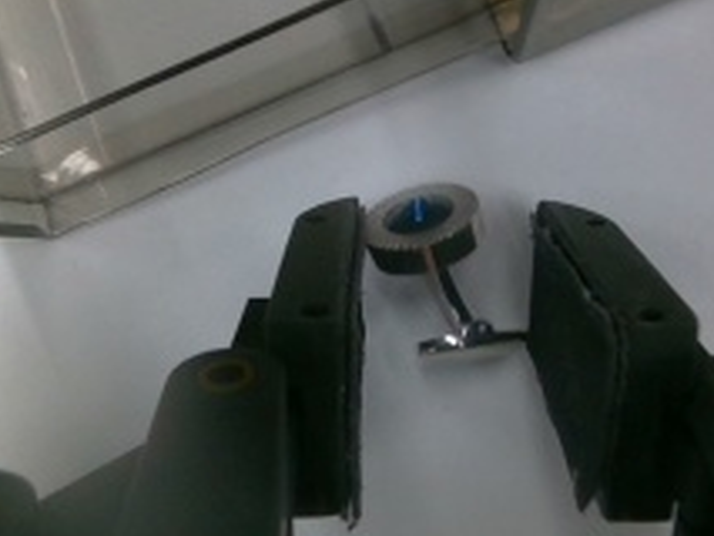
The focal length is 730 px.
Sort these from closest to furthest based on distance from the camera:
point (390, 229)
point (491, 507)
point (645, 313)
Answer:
1. point (645, 313)
2. point (390, 229)
3. point (491, 507)

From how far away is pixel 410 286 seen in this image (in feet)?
0.38

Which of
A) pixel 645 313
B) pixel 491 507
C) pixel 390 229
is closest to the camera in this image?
pixel 645 313

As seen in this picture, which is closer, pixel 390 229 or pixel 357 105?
pixel 390 229

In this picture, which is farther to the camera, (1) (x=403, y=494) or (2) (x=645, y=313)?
(1) (x=403, y=494)

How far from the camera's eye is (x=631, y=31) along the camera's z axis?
0.363ft

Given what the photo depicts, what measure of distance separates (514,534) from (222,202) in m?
0.07

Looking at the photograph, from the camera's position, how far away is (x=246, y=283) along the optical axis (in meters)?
0.12

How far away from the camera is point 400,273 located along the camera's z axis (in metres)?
0.09

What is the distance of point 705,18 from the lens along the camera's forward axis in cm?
10.9

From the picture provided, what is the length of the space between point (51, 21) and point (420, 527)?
4.10 inches

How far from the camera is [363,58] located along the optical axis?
115mm

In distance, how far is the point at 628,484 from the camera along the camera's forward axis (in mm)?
75

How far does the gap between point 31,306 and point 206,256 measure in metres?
0.03

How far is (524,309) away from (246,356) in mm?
55

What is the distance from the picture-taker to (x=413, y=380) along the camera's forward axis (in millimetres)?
116

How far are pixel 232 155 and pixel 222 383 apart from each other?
5.8cm

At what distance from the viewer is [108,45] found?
12.3 centimetres

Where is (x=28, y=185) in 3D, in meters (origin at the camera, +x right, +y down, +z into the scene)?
(-0.054, -0.014, 0.122)

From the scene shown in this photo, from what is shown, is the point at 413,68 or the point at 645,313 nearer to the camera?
the point at 645,313

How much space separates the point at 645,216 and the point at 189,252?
0.241 ft

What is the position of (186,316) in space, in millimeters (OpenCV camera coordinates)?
(-28, 8, 122)

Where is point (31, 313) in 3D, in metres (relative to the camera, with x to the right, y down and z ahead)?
(-0.055, 0.007, 0.126)
